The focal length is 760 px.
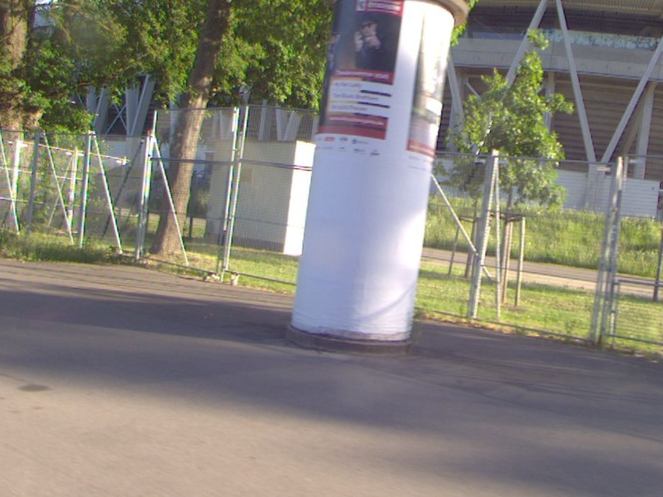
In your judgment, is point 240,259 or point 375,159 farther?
point 240,259

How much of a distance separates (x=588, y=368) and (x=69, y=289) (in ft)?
24.0

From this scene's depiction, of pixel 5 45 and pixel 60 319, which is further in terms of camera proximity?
pixel 5 45

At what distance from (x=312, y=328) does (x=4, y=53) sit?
18.9m

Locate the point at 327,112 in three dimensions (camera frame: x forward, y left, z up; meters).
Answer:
(8.36, 0.02, 1.42)

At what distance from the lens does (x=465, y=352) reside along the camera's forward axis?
353 inches

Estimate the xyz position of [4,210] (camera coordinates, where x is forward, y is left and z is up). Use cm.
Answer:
(2407, 967, 108)

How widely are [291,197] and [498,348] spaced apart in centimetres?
1556

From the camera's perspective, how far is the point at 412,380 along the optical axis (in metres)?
7.13

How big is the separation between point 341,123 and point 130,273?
7.53 m

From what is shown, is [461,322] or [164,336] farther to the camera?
[461,322]

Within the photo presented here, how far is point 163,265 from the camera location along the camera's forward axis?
16.6m

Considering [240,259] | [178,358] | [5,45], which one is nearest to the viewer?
[178,358]

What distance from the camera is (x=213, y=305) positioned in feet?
36.4

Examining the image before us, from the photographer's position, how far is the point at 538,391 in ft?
23.3

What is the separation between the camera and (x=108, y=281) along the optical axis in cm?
1303

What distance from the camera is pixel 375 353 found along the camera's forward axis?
8.13 m

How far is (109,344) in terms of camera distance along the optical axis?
7586 millimetres

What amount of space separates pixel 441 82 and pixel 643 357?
4691 mm

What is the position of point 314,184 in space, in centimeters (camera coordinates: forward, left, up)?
(846, 17, 68)

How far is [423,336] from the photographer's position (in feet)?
32.8

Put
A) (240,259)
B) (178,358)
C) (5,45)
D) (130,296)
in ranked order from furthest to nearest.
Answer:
(5,45), (240,259), (130,296), (178,358)

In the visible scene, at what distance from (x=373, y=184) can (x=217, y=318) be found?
290cm
